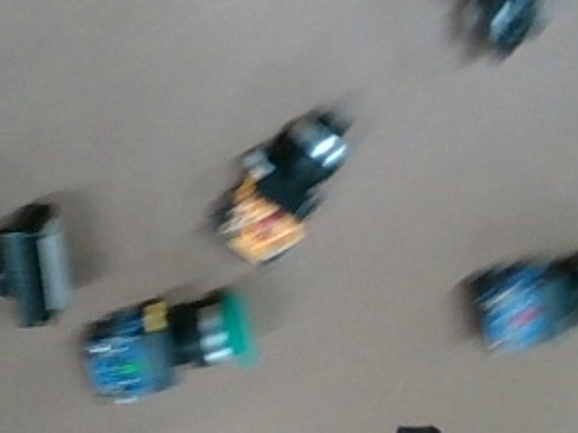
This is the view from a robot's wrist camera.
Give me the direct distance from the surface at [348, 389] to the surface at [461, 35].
It comes to 198 millimeters.

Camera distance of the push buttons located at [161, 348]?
I'd estimate 399 millimeters.

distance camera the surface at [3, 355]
Somewhere near 417 millimeters.

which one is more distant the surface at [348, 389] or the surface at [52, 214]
Probably the surface at [348, 389].

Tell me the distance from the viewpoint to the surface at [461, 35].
Roughly 399 millimeters from the viewpoint.

